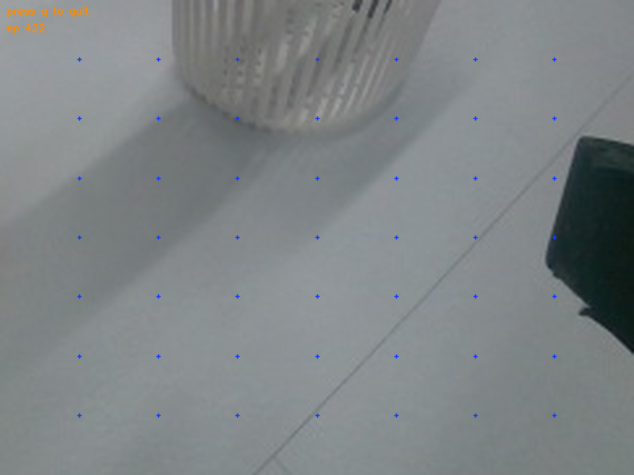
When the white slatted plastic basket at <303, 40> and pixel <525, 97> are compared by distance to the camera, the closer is the white slatted plastic basket at <303, 40>.
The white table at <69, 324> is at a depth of 19.7 cm.
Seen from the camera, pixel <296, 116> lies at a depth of 24.3 cm.
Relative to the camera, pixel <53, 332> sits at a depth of 19.4 cm.
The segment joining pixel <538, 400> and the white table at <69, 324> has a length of 17.5 cm.
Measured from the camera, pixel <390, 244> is 24.4 cm away.
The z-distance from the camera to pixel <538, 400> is 22.6 cm.
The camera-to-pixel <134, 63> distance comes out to 26.1 cm.
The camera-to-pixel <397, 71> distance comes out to 25.5 cm.
